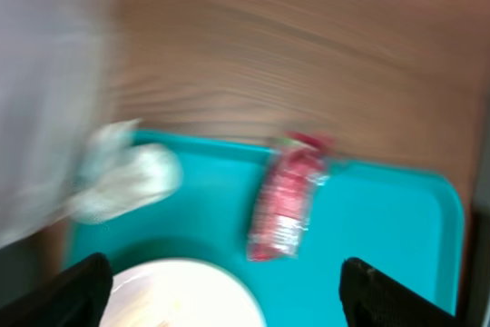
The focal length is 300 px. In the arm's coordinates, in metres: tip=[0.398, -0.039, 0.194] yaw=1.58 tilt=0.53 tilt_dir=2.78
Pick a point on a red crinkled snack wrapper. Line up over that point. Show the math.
Red crinkled snack wrapper: pixel (297, 168)
Going straight down, the gripper lands at: (182, 205)
Offset right in the image ~ 0.110 m
Offset up in the image ~ 0.037 m
Image right, in the arm's axes = (cos(yaw), sin(yaw)) = (cos(1.58), sin(1.58)) = (-0.009, 1.000)
Image up, in the arm's axes = (-sin(yaw), cos(yaw)) = (-1.000, -0.009)
Move = offset right * image right + offset up * image up = 0.110 * (-0.009, 1.000) + 0.037 * (-1.000, -0.009) = (-0.038, 0.110) m
Target = tip + move = (0.398, -0.039) + (-0.038, 0.110) = (0.360, 0.071) m
Length of the move = sqrt((-0.038)**2 + 0.110**2) = 0.116 m
Lined up before the move (within 0.02 m)? 0.116 >= 0.02, so no
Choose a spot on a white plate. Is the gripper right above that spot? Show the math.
White plate: pixel (172, 292)
Going straight down, the gripper lands at: (182, 205)
Offset right in the image ~ -0.009 m
Offset up in the image ~ -0.082 m
Image right, in the arm's axes = (cos(yaw), sin(yaw)) = (cos(1.58), sin(1.58)) = (-0.009, 1.000)
Image up, in the arm's axes = (-sin(yaw), cos(yaw)) = (-1.000, -0.009)
Move = offset right * image right + offset up * image up = -0.009 * (-0.009, 1.000) + (-0.082) * (-1.000, -0.009) = (0.082, -0.008) m
Target = tip + move = (0.398, -0.039) + (0.082, -0.008) = (0.480, -0.047) m
Length of the move = sqrt(0.082**2 + (-0.008)**2) = 0.082 m
Lined up (within 0.02 m)? 0.082 >= 0.02, so no
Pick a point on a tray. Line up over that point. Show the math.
Tray: pixel (387, 216)
Going straight down, the gripper lands at: (182, 205)
Offset right in the image ~ 0.235 m
Offset up in the image ~ -0.016 m
Image right, in the arm's axes = (cos(yaw), sin(yaw)) = (cos(1.58), sin(1.58)) = (-0.009, 1.000)
Image up, in the arm's axes = (-sin(yaw), cos(yaw)) = (-1.000, -0.009)
Move = offset right * image right + offset up * image up = 0.235 * (-0.009, 1.000) + (-0.016) * (-1.000, -0.009) = (0.014, 0.235) m
Target = tip + move = (0.398, -0.039) + (0.014, 0.235) = (0.412, 0.196) m
Length of the move = sqrt(0.014**2 + 0.235**2) = 0.235 m
Lined up before the move (within 0.02 m)? 0.235 >= 0.02, so no
